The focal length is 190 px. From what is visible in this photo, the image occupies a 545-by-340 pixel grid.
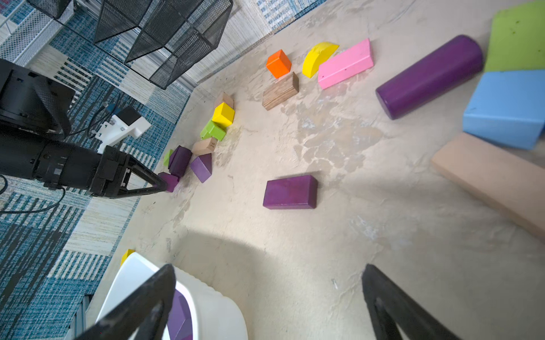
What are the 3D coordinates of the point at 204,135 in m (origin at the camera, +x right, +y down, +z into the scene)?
(-0.140, -0.066, 0.413)

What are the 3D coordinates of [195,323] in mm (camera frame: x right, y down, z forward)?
(-53, 105, 139)

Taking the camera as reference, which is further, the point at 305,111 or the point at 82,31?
the point at 82,31

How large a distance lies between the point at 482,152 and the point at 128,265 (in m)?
0.400

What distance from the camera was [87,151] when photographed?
0.281 meters

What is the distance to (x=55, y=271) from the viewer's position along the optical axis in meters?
0.530

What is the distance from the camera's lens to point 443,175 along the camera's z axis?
0.440 ft

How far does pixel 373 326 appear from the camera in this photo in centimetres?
8.6

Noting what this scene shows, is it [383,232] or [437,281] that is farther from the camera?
[383,232]

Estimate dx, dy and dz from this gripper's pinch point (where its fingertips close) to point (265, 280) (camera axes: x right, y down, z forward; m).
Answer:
(-0.005, 0.054, 0.098)

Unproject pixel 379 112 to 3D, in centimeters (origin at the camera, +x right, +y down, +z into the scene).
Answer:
(10.6, -5.1, 18.5)

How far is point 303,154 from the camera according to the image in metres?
0.225

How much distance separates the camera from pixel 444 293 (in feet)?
0.369

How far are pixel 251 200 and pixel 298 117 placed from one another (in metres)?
0.122

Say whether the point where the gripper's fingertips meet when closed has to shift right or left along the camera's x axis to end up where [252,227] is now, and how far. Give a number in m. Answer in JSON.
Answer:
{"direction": "left", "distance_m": 0.021}

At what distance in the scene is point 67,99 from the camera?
25.8cm

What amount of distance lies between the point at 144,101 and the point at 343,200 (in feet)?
2.451

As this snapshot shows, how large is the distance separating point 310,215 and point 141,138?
2.267 feet

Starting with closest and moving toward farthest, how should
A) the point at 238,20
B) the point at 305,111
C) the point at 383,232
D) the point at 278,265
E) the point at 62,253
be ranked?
the point at 383,232, the point at 278,265, the point at 305,111, the point at 238,20, the point at 62,253

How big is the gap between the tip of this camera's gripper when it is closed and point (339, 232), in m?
0.092

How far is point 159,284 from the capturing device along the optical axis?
0.271ft

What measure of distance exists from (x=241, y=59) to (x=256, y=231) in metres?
0.434

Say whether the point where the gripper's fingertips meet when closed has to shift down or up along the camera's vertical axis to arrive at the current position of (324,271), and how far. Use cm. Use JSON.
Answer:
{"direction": "down", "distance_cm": 3.0}

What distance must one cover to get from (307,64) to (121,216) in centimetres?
71.2

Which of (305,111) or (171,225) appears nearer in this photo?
(305,111)

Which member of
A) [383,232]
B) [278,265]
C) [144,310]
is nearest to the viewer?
[144,310]

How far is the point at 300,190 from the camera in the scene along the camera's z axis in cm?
19.0
